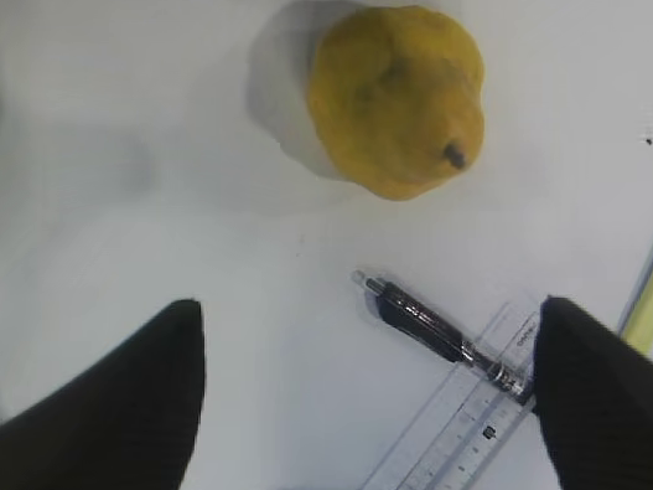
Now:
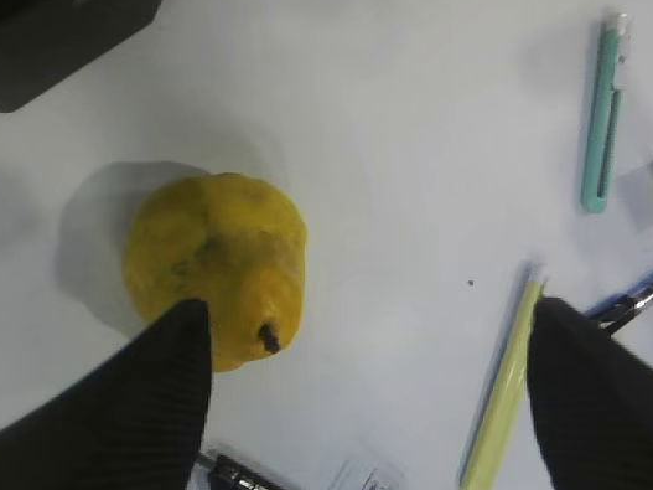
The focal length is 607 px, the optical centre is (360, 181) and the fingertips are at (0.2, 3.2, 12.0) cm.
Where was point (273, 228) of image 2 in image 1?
[453, 57]
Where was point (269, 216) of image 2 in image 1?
[450, 45]
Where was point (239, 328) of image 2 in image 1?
[425, 145]
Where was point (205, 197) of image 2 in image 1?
[389, 23]
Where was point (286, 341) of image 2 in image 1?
[470, 161]
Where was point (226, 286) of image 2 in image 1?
[410, 109]
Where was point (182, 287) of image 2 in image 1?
[366, 111]
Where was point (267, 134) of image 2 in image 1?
out of view
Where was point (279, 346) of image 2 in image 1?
[464, 163]
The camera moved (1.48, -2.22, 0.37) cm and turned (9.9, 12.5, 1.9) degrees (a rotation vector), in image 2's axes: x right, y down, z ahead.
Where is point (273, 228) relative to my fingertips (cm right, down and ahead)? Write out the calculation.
Match in image 1: (453, 57)
Lens distortion: small
Without the rotation = (453, 57) rotated by (-9.9, -12.5, -1.9) degrees = (317, 164)
Shift in y = 164 - 228 = -64 px
Pixels from centre = 164 - 181 = -17 px
Depth = (focal length × move down - pixels from centre × move ahead) / shift = (607 × (-2.22) - (-17) × 0.37) / (-64) = (-1347.54 - (-6.29)) / (-64) = -1341.25 / (-64) = 21.0 cm
Right of the camera = (x - centre x) × depth / focal length = (273 - 360) × 21.0 / 607 = -3.0 cm
Down from the camera = (y - centre y) × depth / focal length = (228 - 181) × 21.0 / 607 = 1.6 cm
From the fingertips = (right, down, depth) - fingertips = (-3.0, 1.6, 21.0) - (0.2, 3.2, 12.0) = (-3.2, -1.6, 9.0) cm
Would the fingertips close on that exact spot? no
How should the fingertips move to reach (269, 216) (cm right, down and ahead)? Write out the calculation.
Match in image 1: (450, 45)
Lens distortion: small
Without the rotation = (450, 45) rotated by (-9.9, -12.5, -1.9) degrees = (313, 152)
Shift in y = 152 - 216 = -64 px
Pixels from centre = 152 - 181 = -29 px
Depth = (focal length × move down - pixels from centre × move ahead) / shift = (607 × (-2.22) - (-29) × 0.37) / (-64) = (-1347.54 - (-10.73)) / (-64) = -1336.81 / (-64) = 20.9 cm
Right of the camera = (x - centre x) × depth / focal length = (269 - 360) × 20.9 / 607 = -3.1 cm
Down from the camera = (y - centre y) × depth / focal length = (216 - 181) × 20.9 / 607 = 1.2 cm
From the fingertips = (right, down, depth) - fingertips = (-3.1, 1.2, 20.9) - (0.2, 3.2, 12.0) = (-3.3, -2.0, 8.9) cm
Would the fingertips close on that exact spot? no
